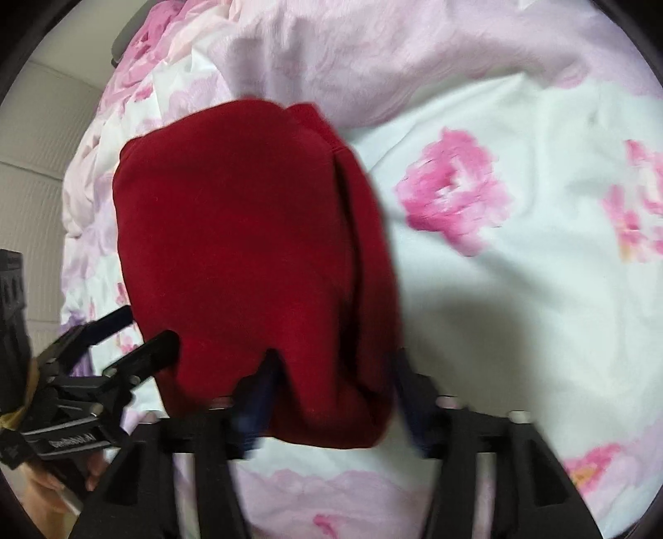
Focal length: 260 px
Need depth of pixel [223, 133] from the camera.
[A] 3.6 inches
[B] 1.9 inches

A

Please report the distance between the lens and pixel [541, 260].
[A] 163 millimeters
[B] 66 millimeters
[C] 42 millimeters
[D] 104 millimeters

D

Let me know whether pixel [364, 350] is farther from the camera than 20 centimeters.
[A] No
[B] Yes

A

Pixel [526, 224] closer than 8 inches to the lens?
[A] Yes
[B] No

A

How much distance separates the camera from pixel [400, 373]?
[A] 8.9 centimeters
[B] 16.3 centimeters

A

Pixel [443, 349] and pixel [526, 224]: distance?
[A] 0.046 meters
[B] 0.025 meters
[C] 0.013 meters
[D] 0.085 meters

D

